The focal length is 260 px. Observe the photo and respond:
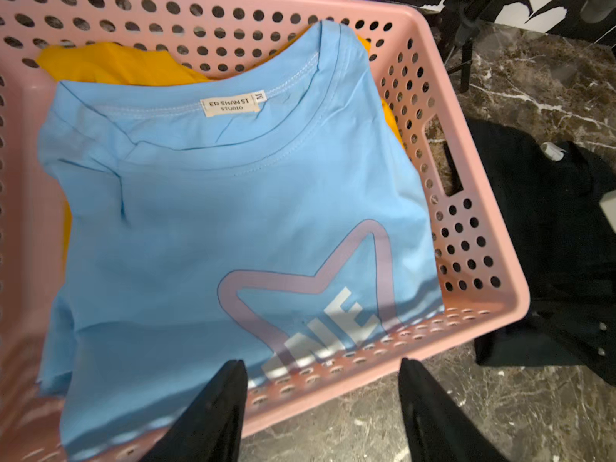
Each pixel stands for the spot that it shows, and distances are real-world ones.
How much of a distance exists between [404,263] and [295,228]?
0.089 metres

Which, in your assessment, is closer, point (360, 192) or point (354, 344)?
point (354, 344)

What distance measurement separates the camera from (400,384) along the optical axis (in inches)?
3.67

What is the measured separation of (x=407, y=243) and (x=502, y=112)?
29.6 centimetres

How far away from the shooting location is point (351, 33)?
215mm

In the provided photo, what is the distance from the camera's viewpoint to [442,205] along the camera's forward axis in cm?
22.1

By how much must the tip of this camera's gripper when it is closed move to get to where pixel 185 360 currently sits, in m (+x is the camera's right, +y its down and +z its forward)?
(-0.076, 0.022, 0.060)

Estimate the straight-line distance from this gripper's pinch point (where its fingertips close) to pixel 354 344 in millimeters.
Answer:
88

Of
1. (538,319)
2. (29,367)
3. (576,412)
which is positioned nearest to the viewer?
(29,367)

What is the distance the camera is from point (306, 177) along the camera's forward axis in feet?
0.673

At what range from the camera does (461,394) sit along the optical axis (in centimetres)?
23.4

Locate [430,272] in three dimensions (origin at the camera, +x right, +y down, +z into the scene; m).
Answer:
(0.098, 0.031, 0.202)

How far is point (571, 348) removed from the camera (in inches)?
7.97

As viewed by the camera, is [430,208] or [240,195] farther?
[430,208]

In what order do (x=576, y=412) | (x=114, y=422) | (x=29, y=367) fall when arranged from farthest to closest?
1. (x=576, y=412)
2. (x=29, y=367)
3. (x=114, y=422)

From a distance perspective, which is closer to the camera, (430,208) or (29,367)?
(29,367)

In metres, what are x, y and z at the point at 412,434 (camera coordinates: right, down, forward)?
(0.034, 0.061, 0.083)

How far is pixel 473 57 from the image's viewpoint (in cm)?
36.2

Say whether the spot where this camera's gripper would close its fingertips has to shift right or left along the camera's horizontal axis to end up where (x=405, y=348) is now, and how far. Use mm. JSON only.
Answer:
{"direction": "right", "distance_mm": 54}

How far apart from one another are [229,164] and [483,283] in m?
0.215

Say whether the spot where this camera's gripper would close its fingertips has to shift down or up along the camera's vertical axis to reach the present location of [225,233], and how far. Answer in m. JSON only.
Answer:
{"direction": "up", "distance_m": 0.047}

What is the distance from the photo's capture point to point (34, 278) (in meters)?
0.182

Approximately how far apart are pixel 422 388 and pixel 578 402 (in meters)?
0.337

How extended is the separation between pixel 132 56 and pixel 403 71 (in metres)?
0.232

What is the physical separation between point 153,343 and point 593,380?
43.6cm

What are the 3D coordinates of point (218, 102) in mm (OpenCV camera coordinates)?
(-66, -90, 195)

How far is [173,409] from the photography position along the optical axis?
14.3 centimetres
